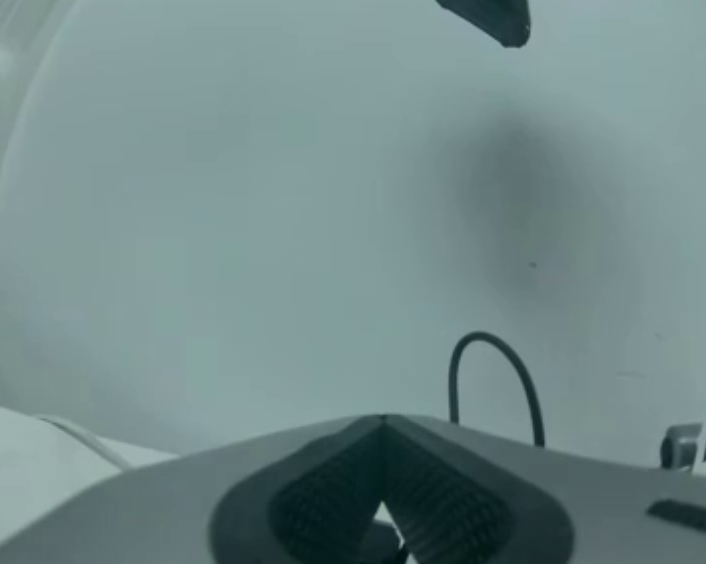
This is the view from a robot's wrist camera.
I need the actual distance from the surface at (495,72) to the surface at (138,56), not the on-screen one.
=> 36.0 centimeters.
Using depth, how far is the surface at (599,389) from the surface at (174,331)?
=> 43.4 centimeters.
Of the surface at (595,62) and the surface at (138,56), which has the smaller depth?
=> The surface at (595,62).
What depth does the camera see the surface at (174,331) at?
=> 27.8 centimeters.
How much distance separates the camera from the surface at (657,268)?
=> 22.4 centimeters.
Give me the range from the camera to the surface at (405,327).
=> 26.0 centimeters.
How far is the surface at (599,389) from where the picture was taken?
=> 24.5 centimeters.
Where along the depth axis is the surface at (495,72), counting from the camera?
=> 21.9 centimeters.
